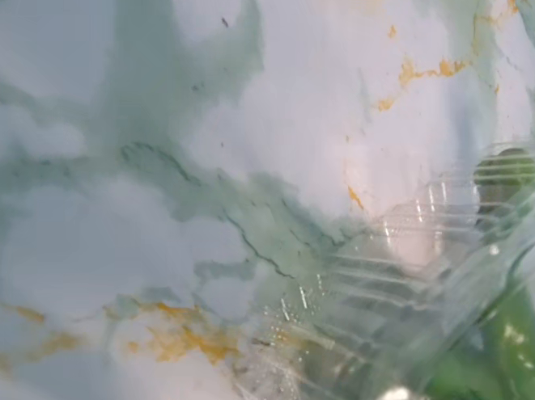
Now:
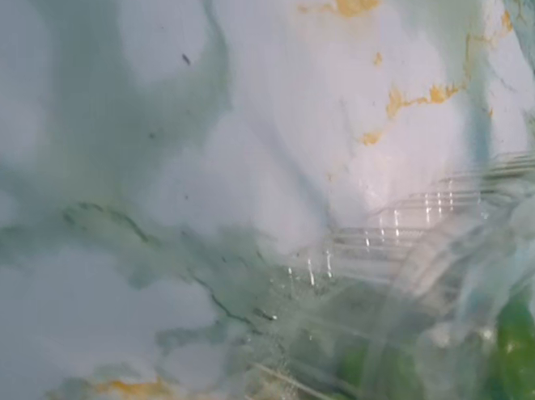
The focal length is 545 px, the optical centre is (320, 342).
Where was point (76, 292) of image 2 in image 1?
[129, 220]
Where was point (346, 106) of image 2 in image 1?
[363, 73]
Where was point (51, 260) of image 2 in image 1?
[109, 190]
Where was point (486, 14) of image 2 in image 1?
out of view
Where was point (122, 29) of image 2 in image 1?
out of view
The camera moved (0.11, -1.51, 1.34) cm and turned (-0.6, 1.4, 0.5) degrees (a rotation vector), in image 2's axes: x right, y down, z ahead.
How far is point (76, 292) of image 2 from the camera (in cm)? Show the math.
In image 1: (129, 220)
Lens distortion: small, but non-square pixels can throw off triangulation
Depth ≈ 9.1 cm
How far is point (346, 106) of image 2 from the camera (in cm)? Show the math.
In image 1: (363, 73)
Lens distortion: small, but non-square pixels can throw off triangulation
Depth ≈ 12.6 cm
